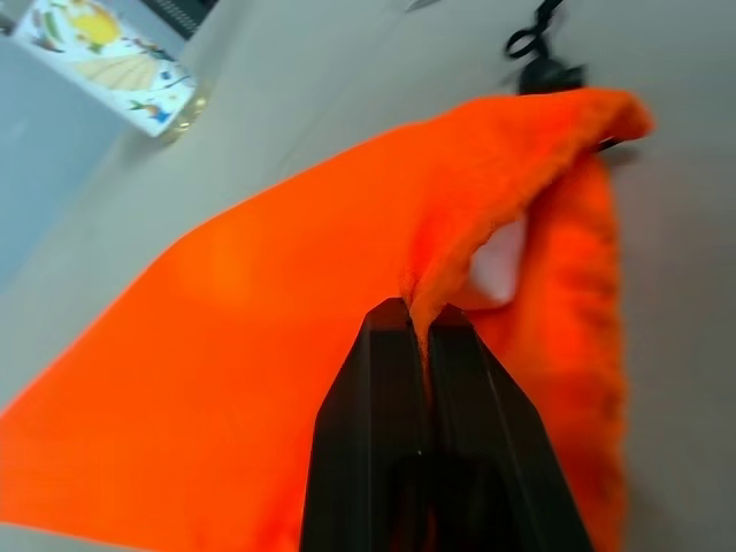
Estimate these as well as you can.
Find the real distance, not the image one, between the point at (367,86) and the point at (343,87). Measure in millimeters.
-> 21 millimeters
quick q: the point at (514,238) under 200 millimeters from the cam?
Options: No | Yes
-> Yes
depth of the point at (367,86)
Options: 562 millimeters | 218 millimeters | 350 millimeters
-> 218 millimeters
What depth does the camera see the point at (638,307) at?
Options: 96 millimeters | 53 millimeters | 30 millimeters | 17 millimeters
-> 96 millimeters
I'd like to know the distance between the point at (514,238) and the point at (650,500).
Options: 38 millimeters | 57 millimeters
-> 57 millimeters
